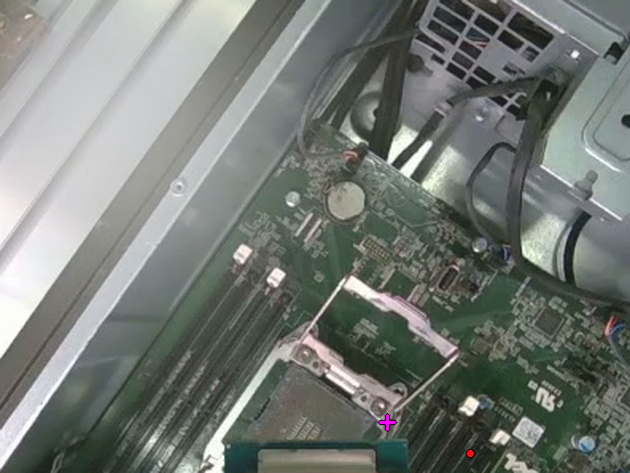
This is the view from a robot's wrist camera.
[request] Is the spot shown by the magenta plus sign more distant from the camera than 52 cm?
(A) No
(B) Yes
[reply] A
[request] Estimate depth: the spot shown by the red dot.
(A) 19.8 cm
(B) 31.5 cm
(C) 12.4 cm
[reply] B
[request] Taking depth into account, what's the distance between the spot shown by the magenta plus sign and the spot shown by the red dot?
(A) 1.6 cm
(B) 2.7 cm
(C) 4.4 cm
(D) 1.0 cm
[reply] C
